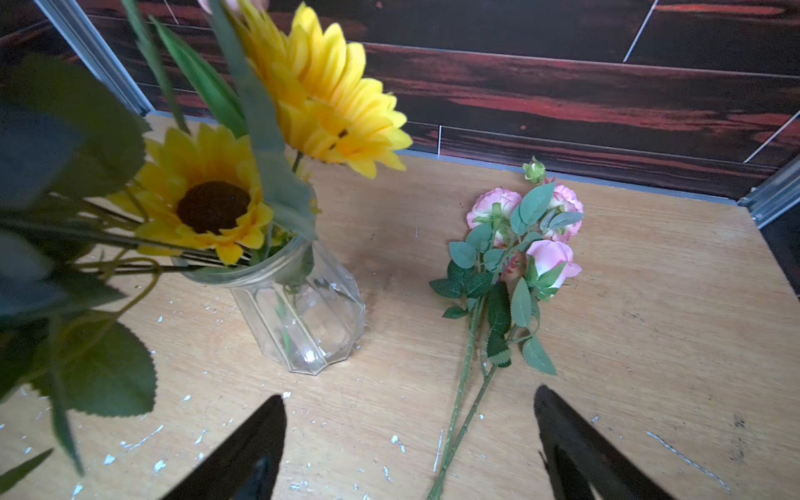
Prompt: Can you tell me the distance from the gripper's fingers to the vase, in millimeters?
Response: 159

